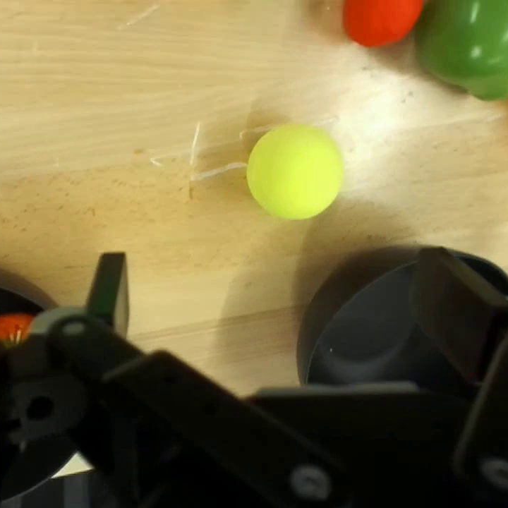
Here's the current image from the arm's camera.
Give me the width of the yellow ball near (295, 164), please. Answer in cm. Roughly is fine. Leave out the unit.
6
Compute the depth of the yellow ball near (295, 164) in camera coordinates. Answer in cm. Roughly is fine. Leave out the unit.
30
